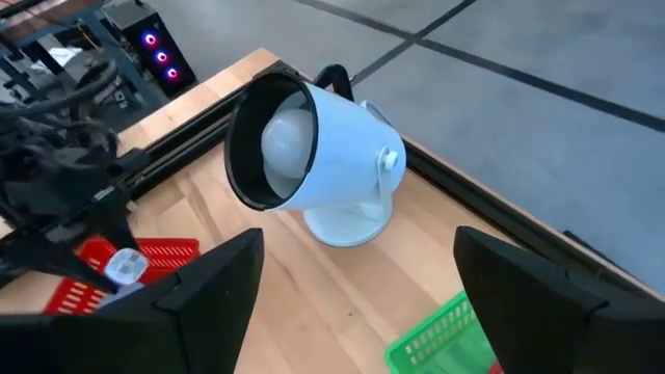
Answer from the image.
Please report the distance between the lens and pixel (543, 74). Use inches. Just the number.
65.7

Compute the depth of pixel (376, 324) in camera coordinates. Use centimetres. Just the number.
31.5

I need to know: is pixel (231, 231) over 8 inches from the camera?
yes

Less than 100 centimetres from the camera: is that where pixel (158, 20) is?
no

